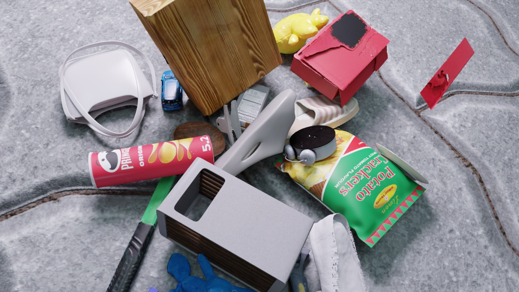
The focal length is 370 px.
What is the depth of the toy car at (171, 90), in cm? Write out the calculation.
Edges: (170, 70), (170, 111)
Physical size ≈ 9.7 cm
Size in the image = 111 − 70 = 41 px
Distance = focal length × physical size ÷ size in the image = 370 × 9.7 ÷ 41 = 87.5 cm
